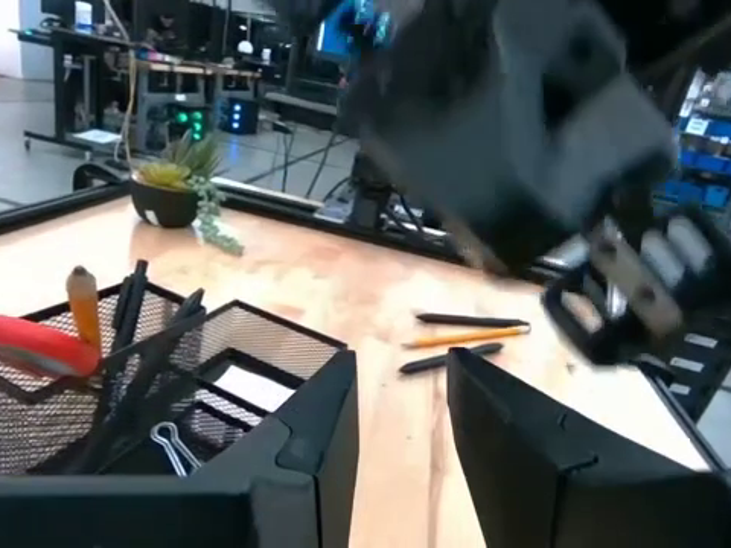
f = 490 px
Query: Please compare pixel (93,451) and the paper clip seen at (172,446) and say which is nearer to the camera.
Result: pixel (93,451)
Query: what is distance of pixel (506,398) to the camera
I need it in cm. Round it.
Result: 8 centimeters
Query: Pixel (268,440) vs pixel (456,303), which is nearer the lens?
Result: pixel (268,440)
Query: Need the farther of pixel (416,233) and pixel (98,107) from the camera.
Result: pixel (98,107)
